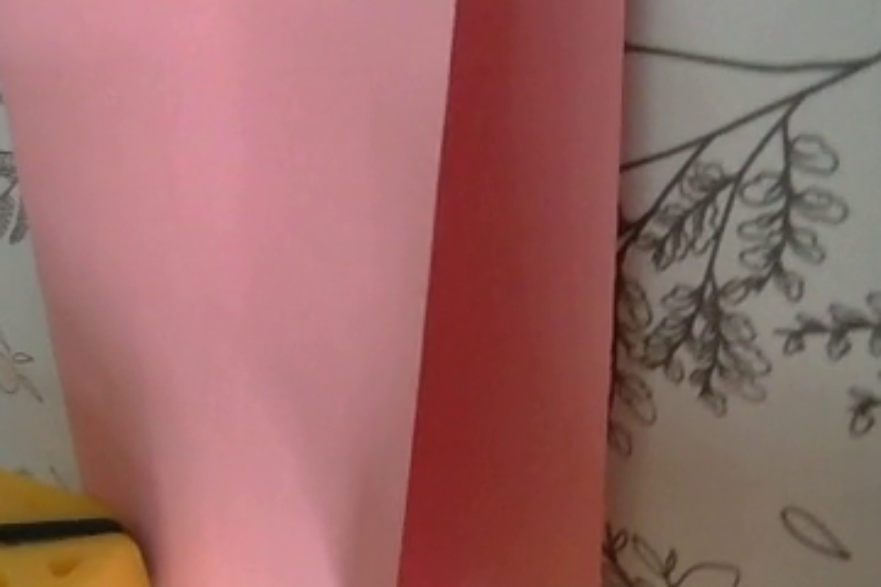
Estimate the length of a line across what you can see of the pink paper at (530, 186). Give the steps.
Physical size: about 1.6 cm
Opposite edges: (443, 182), (616, 190)
Size in pixels = sqrt((616 - 443)^2 + (190 - 182)^2) = 173 px
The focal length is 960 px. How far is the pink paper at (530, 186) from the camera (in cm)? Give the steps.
Distance from the camera = focal length * physical size / size in pixels = 960 * 1.6 / 173 = 8.9 cm
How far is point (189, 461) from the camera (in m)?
0.132
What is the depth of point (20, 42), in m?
0.136
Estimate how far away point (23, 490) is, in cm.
15.3
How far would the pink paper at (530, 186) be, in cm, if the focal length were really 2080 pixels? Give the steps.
Distance from the camera = focal length * physical size / size in pixels = 2080 * 1.6 / 173 = 19.2 cm
